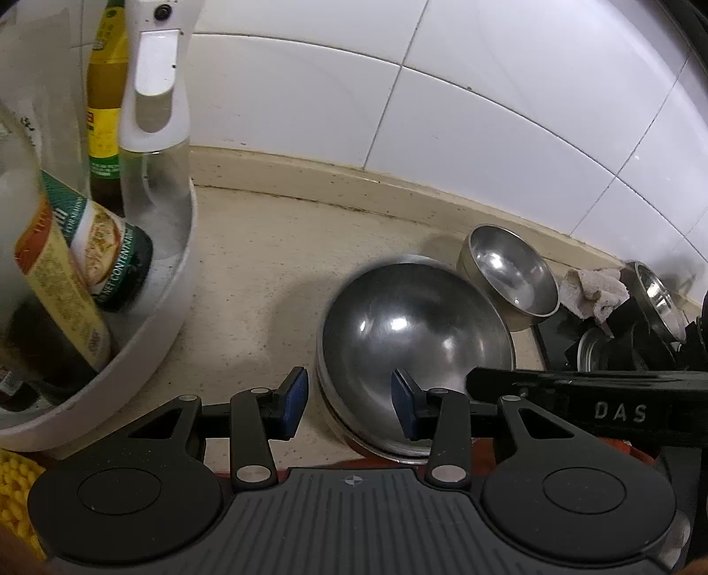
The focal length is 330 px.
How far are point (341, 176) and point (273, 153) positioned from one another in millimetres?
75

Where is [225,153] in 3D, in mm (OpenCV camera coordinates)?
(-126, -145, 296)

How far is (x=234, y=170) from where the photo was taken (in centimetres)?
30.7

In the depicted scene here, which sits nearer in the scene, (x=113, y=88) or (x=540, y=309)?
(x=113, y=88)

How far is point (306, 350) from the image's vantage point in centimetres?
23.8

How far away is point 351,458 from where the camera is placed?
0.199m

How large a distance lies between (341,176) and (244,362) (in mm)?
209

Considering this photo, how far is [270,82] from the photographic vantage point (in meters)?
0.249

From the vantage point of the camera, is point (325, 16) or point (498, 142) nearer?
point (325, 16)

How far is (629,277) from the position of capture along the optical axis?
1.362ft

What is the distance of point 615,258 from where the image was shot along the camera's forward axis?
43.4cm

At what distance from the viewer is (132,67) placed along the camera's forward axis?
111 mm

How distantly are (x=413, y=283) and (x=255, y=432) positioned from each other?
4.93 inches

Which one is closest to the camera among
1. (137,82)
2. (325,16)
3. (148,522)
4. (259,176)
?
(148,522)

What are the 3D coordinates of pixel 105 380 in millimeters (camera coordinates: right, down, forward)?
(-124, 43, 130)

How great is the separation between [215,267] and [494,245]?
0.267 m

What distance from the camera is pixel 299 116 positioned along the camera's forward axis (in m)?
0.281

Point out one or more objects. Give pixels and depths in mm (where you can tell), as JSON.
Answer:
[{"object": "white round caddy", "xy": [168, 283]}, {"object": "large steel bowl", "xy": [416, 336]}, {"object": "spray bottle", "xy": [153, 89], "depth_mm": 112}, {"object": "crumpled rag", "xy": [593, 288], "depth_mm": 338}, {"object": "smaller steel bowl", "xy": [509, 274], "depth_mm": 315}]
